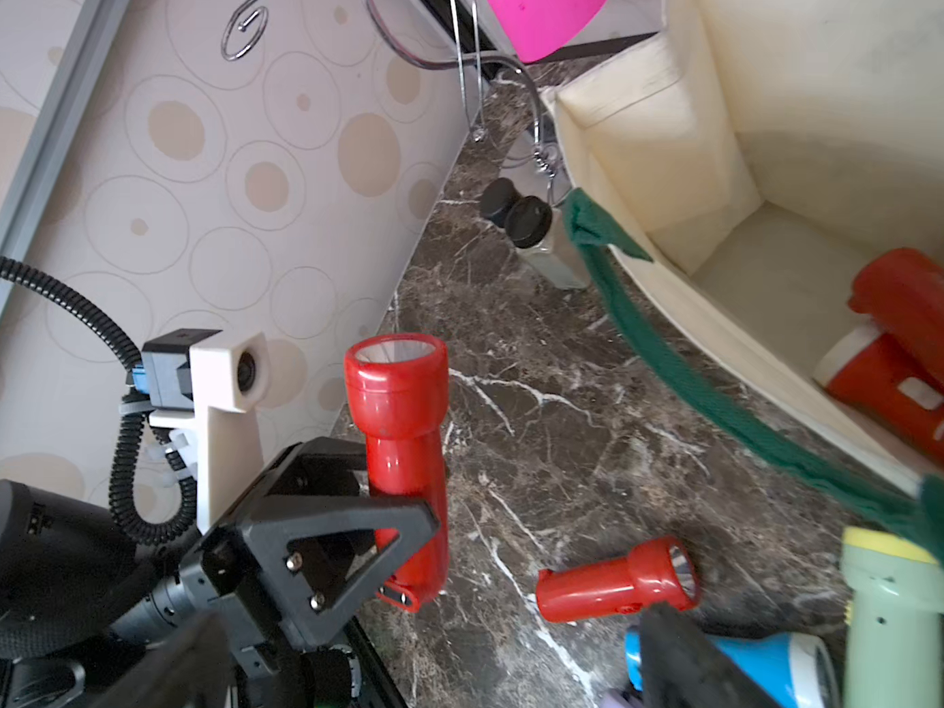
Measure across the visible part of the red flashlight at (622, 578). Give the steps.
True span ≈ 12.1 cm
Edge pixels: (536, 587), (693, 571)
Apparent span = √((693 − 536)² + (587 − 571)²) = 158 px
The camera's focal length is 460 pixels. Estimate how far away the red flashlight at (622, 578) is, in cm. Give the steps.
Distance from the camera = focal length × true span / apparent span = 460 × 12.1 / 158 = 35.2 cm
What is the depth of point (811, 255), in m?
0.336
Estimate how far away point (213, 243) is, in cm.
58.7
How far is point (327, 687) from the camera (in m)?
0.500
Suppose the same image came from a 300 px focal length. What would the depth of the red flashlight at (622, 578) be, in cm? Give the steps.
Distance from the camera = focal length × true span / apparent span = 300 × 12.1 / 158 = 23.0 cm
